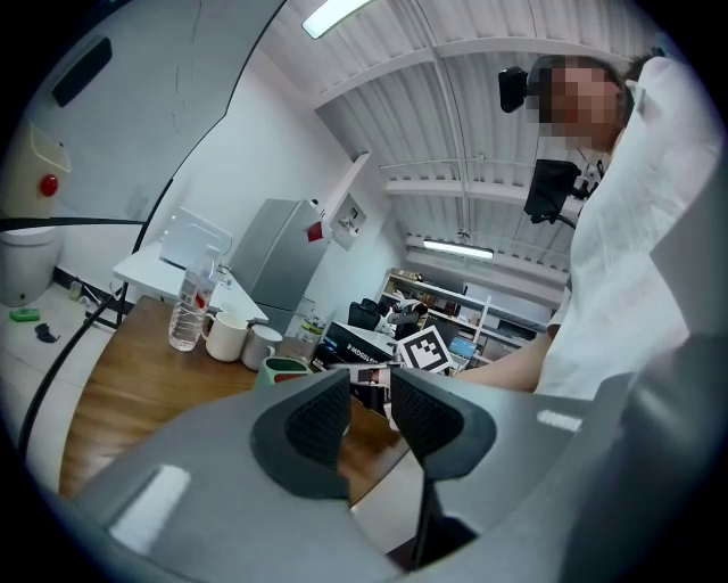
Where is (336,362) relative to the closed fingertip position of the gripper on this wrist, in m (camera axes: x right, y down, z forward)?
(-0.100, 0.180, 0.410)

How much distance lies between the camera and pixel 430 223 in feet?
10.485

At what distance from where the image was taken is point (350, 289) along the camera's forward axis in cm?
281.4

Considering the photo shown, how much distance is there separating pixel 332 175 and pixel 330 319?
81.83 inches

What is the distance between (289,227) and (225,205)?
0.777 meters

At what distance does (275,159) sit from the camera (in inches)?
56.77

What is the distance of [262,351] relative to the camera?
0.358 m

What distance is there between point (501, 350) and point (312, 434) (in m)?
3.885

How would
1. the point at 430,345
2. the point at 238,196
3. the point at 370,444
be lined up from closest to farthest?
the point at 430,345, the point at 370,444, the point at 238,196

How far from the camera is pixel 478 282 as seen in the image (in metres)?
3.347

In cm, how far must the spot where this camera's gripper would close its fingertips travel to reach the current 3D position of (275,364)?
26.4

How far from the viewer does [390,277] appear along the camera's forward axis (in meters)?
3.583

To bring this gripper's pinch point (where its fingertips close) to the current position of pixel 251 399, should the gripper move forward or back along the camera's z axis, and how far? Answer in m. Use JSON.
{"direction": "back", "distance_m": 0.046}

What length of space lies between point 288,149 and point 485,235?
3354mm

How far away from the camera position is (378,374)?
0.810 ft

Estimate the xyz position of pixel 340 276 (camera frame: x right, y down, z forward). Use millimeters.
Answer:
(-361, -203, 2540)

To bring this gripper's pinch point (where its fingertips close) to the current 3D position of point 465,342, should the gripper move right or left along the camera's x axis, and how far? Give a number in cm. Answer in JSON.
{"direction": "right", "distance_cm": 138.9}

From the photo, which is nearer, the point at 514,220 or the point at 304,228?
the point at 304,228

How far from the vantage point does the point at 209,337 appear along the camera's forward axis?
31.6 centimetres

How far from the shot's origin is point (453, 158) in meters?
1.794

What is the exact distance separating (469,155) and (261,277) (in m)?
2.594

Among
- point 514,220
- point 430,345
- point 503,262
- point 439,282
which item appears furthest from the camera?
point 439,282

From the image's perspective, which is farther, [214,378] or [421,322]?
[421,322]

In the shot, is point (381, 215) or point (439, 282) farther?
point (439, 282)

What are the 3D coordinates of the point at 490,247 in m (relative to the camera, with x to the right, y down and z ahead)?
(2.518, -0.842, 2.939)

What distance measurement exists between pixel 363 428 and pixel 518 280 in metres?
4.011

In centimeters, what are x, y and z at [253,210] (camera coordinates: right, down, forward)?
(-111.6, -79.6, 145.0)
